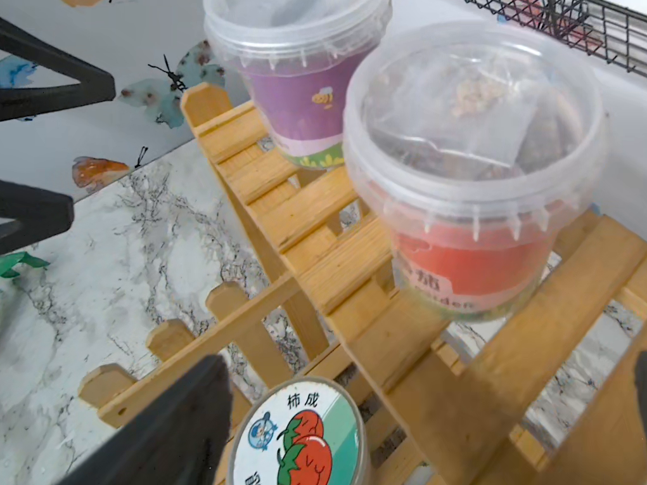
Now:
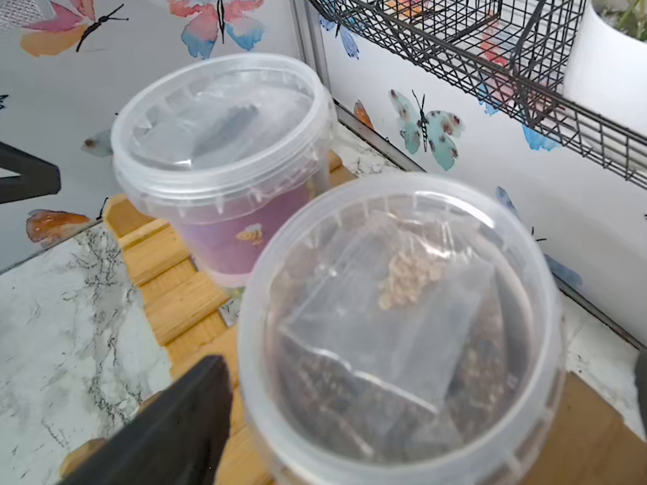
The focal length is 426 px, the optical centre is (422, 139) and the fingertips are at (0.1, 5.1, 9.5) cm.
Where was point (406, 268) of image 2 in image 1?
[472, 89]
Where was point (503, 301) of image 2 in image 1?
[554, 111]
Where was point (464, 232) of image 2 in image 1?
[518, 67]
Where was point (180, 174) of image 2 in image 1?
[267, 30]
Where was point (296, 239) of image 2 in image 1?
[375, 72]
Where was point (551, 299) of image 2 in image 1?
[596, 101]
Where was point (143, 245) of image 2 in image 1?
[217, 131]
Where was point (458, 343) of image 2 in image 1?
[521, 133]
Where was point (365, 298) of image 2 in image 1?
[440, 109]
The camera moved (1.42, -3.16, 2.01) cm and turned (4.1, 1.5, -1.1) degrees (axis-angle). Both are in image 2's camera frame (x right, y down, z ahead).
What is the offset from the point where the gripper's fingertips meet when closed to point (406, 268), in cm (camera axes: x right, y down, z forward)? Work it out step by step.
Match in image 1: (472, 89)
Lens distortion: small
With the camera's turn undone = (472, 89) rotated by (-4.1, -1.5, 1.1) degrees = (461, 121)
Parallax in y = 121 - 268 = -147 px
Pixels from centre = 121 - 139 = -18 px
Depth = (focal length · move down - pixels from centre · move ahead) / parallax = (426 · (-3.16) - (-18) · 2.01) / (-147) = (-1346.16 - (-36.18)) / (-147) = -1309.98 / (-147) = 8.9 cm
Right of the camera ≈ -0.3 cm
Down from the camera ≈ 2.5 cm
From the fingertips = (right, down, depth) - fingertips = (-0.3, 2.5, 8.9) - (0.1, 5.1, 9.5) = (-0.4, -2.6, -0.6) cm
If I closed now, would that point be between the fingertips? no
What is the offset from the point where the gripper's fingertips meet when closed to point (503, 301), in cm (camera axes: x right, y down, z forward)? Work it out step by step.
Match in image 1: (554, 111)
Lens distortion: small
With the camera's turn undone = (554, 111) rotated by (-4.1, -1.5, 1.1) degrees = (542, 144)
Parallax in y = 144 - 301 = -157 px
Pixels from centre = 144 - 139 = 5 px
Depth = (focal length · move down - pixels from centre · move ahead) / parallax = (426 · (-3.16) - 5 · 2.01) / (-157) = (-1346.16 - 10.05) / (-157) = -1356.21 / (-157) = 8.6 cm
Right of the camera ≈ 1.6 cm
Down from the camera ≈ 3.1 cm
From the fingertips = (right, down, depth) - fingertips = (1.6, 3.1, 8.6) - (0.1, 5.1, 9.5) = (1.5, -2.0, -0.9) cm
If I closed now, would that point be between the fingertips? no
